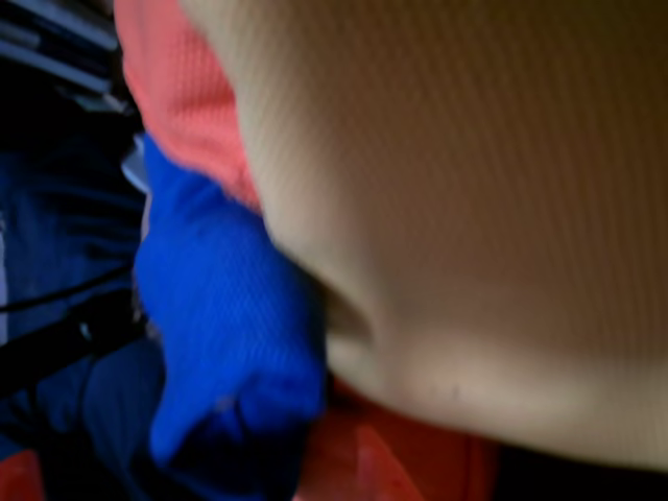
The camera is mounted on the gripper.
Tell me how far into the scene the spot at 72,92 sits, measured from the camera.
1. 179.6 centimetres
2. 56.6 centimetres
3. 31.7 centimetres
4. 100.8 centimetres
2. 56.6 centimetres
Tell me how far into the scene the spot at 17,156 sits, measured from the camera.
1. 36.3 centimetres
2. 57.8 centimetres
2. 57.8 centimetres
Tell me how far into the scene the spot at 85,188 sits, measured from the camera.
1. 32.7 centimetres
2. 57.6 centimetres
2. 57.6 centimetres
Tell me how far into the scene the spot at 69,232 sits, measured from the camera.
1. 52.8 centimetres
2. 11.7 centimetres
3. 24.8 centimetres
1. 52.8 centimetres
